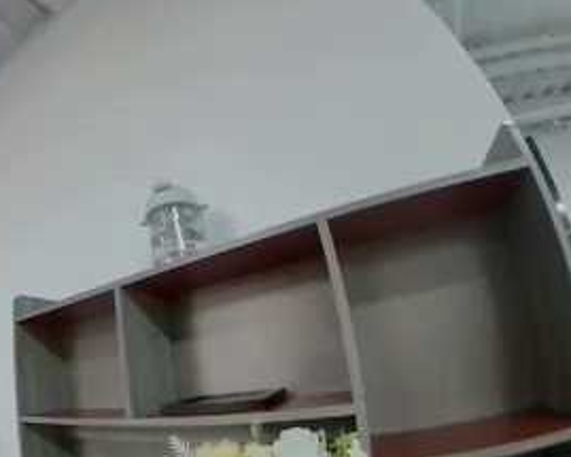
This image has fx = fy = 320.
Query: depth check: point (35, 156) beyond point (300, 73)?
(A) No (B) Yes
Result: (B)
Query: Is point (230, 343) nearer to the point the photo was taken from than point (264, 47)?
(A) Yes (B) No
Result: (A)
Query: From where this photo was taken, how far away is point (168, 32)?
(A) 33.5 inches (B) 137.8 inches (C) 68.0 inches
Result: (A)
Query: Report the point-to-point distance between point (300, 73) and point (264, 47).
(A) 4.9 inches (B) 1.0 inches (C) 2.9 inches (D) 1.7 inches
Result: (A)
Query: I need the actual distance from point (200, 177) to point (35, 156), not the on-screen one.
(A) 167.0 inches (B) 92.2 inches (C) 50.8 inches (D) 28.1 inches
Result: (D)
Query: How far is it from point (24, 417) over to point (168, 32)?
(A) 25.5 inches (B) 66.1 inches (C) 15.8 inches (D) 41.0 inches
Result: (D)
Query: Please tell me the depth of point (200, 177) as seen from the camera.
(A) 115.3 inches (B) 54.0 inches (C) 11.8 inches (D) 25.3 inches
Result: (D)
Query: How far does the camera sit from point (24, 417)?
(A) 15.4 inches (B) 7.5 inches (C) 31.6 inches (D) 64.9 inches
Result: (A)
